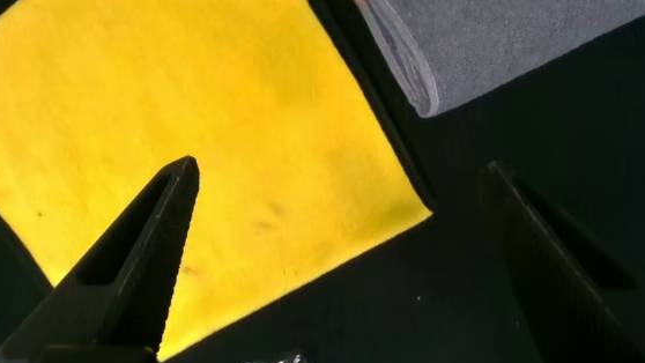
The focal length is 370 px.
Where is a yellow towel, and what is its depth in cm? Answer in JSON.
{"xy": [94, 88], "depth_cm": 26.2}
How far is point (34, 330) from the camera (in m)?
0.068
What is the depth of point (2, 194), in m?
0.278
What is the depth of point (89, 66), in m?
0.259
